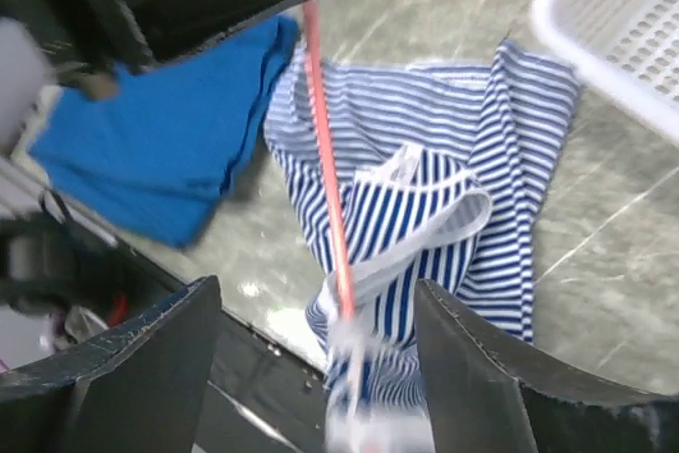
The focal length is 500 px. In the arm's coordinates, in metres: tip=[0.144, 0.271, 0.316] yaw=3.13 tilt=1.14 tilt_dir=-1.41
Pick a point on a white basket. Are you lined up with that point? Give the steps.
White basket: pixel (633, 7)
Going straight down, the gripper lands at: (456, 328)
Error right in the picture ≈ 0.162 m
Error up in the picture ≈ 0.262 m
Picture right, in the arm's axes = (cos(yaw), sin(yaw)) = (cos(3.13), sin(3.13)) = (-1.000, 0.012)
Picture up, in the arm's axes = (-sin(yaw), cos(yaw)) = (-0.012, -1.000)
Move = error right · picture right + error up · picture up = 0.162 · (-1.000, 0.012) + 0.262 · (-0.012, -1.000) = (-0.165, -0.260) m
New position = tip + move = (0.144, 0.271) + (-0.165, -0.260) = (-0.021, 0.011) m
Length of the move = √((-0.165)² + (-0.260)²) = 0.308 m
Lined up (within 0.02 m)? 0.308 ≥ 0.02, so no
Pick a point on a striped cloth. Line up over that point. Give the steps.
Striped cloth: pixel (445, 149)
Going straight down, the gripper lands at: (456, 328)
Error right in the picture ≈ -0.001 m
Error up in the picture ≈ 0.159 m
Picture right, in the arm's axes = (cos(yaw), sin(yaw)) = (cos(3.13), sin(3.13)) = (-1.000, 0.012)
Picture up, in the arm's axes = (-sin(yaw), cos(yaw)) = (-0.012, -1.000)
Move = error right · picture right + error up · picture up = -0.001 · (-1.000, 0.012) + 0.159 · (-0.012, -1.000) = (-0.001, -0.159) m
New position = tip + move = (0.144, 0.271) + (-0.001, -0.159) = (0.143, 0.112) m
Length of the move = √((-0.001)² + (-0.159)²) = 0.159 m
Lined up before the move (within 0.02 m)? 0.159 ≥ 0.02, so no
